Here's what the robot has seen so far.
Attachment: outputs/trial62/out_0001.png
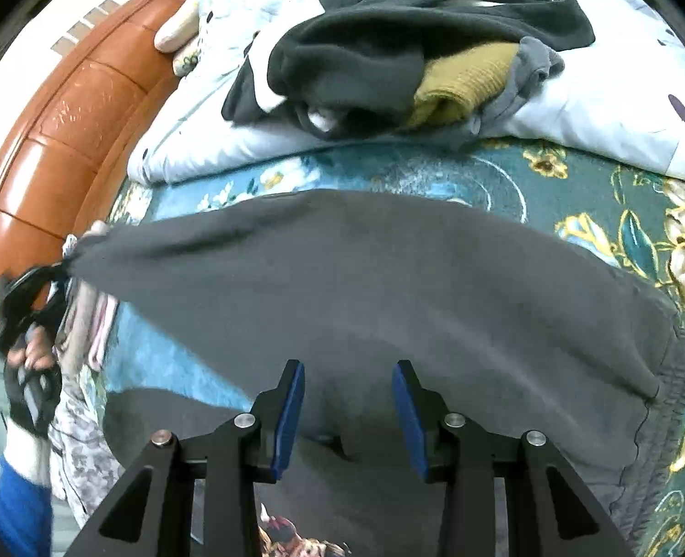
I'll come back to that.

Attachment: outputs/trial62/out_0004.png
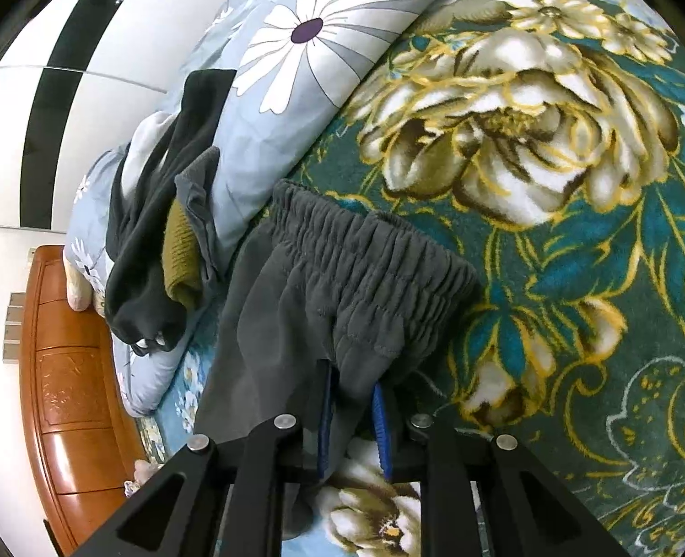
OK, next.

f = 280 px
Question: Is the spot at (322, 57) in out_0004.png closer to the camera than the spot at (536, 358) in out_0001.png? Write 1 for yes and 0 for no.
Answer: 0

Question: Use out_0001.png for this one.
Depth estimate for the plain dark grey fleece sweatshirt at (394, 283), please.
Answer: 18.6 centimeters

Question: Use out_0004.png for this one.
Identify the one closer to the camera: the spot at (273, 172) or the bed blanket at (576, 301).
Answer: the bed blanket at (576, 301)

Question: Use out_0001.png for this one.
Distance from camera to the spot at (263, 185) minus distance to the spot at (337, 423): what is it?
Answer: 16.1 centimeters

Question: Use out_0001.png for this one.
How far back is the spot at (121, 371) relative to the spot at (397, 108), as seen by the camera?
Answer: 21.3 centimeters

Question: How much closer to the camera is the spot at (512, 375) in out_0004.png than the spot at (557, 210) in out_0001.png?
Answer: 4.8 centimeters

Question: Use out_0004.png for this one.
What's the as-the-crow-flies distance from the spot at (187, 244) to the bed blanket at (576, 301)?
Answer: 32.3 centimeters

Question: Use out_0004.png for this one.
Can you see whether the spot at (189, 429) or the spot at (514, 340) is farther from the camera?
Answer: the spot at (189, 429)

